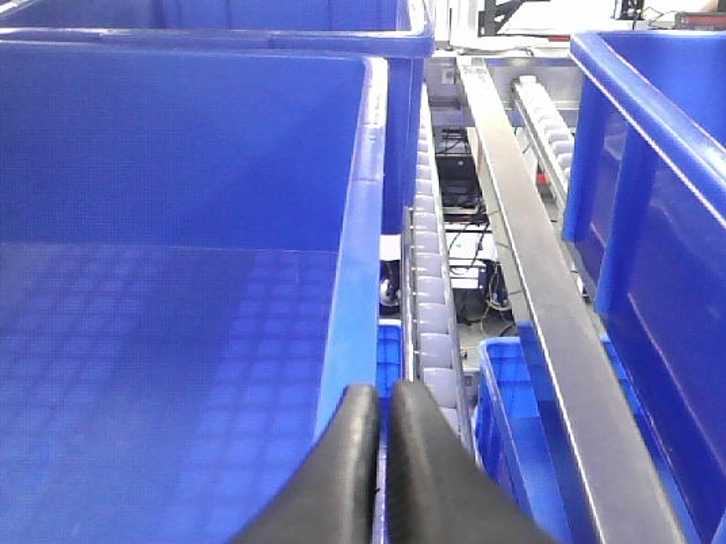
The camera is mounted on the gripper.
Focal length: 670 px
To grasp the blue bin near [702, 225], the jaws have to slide right.
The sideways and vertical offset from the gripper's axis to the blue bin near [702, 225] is 6.0 inches to the right and 1.2 inches down.
